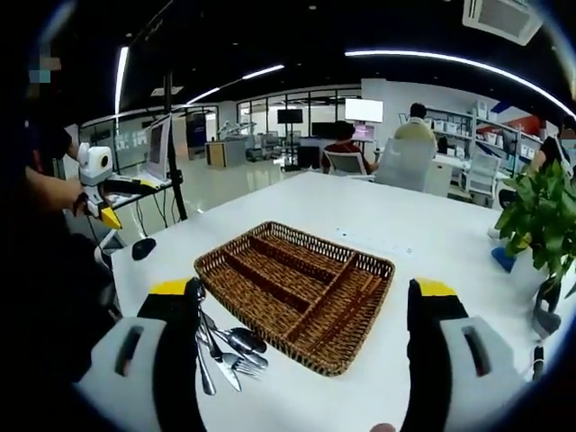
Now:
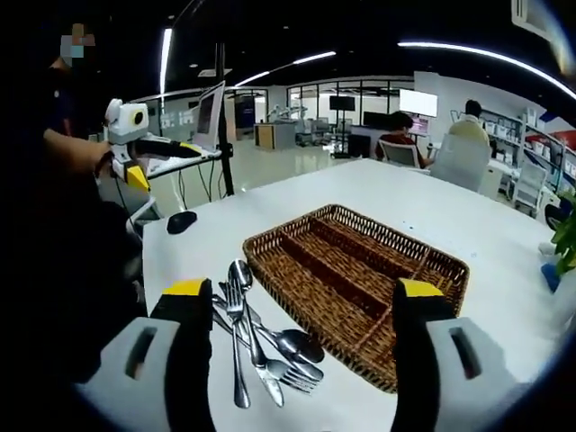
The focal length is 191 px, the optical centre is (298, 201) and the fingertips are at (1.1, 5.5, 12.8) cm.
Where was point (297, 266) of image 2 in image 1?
[240, 278]
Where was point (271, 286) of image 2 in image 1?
[219, 296]
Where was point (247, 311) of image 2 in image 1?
[203, 317]
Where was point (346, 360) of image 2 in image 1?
[283, 349]
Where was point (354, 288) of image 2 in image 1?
[284, 292]
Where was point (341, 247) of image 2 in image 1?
[276, 258]
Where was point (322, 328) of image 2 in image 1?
[262, 325]
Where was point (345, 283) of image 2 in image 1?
[276, 289]
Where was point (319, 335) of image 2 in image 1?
[260, 331]
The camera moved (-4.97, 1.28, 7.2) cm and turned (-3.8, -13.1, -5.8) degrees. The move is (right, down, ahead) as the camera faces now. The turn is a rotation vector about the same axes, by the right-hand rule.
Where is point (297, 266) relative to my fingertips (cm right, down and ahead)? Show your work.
In image 1: (240, 278)
Lens distortion: too large to triangulate
Depth by eye ≈ 33.8 cm
Right of the camera ≈ -0.1 cm
Down from the camera ≈ 12.2 cm
From the fingertips = (right, down, depth) − fingertips = (-0.1, 12.2, 33.8) − (1.1, 5.5, 12.8) = (-1.2, 6.7, 21.0) cm
Between the fingers? no
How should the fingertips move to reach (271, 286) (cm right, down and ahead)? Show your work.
In image 1: (219, 296)
Lens distortion: too large to triangulate
Depth by eye ≈ 26.4 cm
Right of the camera ≈ -4.0 cm
Down from the camera ≈ 12.8 cm
From the fingertips = (right, down, depth) − fingertips = (-4.0, 12.8, 26.4) − (1.1, 5.5, 12.8) = (-5.1, 7.3, 13.6) cm
Between the fingers? no
